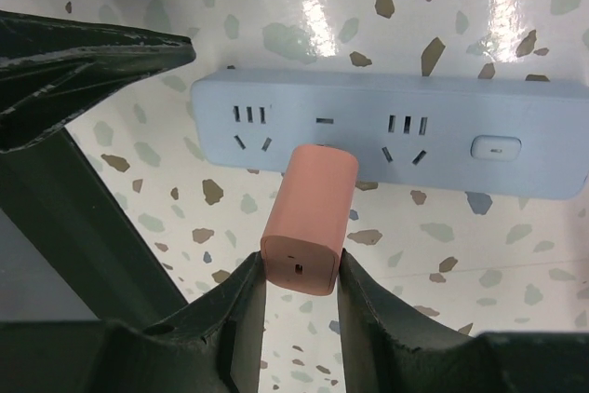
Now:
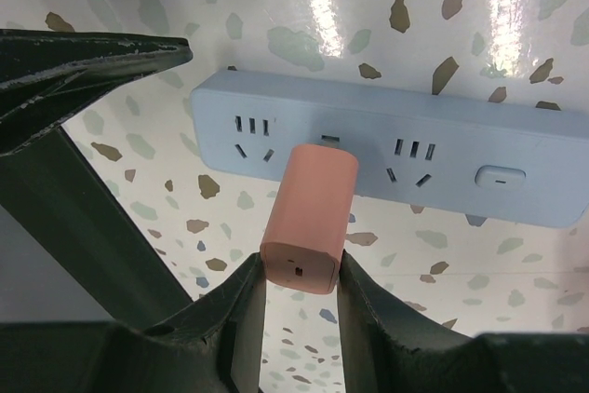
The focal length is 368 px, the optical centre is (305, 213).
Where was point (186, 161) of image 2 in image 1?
[190, 166]
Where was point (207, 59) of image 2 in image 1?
[208, 59]
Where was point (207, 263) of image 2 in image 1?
[214, 275]
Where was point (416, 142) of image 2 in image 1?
[408, 117]
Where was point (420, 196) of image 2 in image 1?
[417, 176]
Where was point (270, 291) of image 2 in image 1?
[275, 300]
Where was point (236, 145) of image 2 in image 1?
[235, 137]
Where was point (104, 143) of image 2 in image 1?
[113, 154]
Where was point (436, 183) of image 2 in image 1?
[432, 160]
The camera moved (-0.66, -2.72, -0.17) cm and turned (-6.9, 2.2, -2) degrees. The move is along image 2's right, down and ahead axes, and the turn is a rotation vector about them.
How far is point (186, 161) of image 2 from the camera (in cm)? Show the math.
Same point in image 1: (190, 166)
Lens distortion: small
With the camera's turn undone = (190, 166) rotated by (6.9, -2.2, 2) degrees = (174, 115)
Shift in y = 115 − 161 = -46 px
Pixels from centre = 115 − 213 = -98 px
Depth = (focal length × move down − pixels from centre × move ahead) ÷ shift = (368 × (-2.72) − (-98) × (-0.17)) ÷ (-46) = (-1000.96 − 16.66) ÷ (-46) = -1017.62 ÷ (-46) = 22.1 cm
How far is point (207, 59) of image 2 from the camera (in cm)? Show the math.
Same point in image 1: (208, 59)
Lens distortion: small
With the camera's turn undone = (208, 59) rotated by (6.9, -2.2, 2) degrees = (193, -2)
Shift in y = -2 − 59 = -61 px
Pixels from centre = -2 − 213 = -215 px
Depth = (focal length × move down − pixels from centre × move ahead) ÷ shift = (368 × (-2.72) − (-215) × (-0.17)) ÷ (-61) = (-1000.96 − 36.55) ÷ (-61) = -1037.51 ÷ (-61) = 17.0 cm
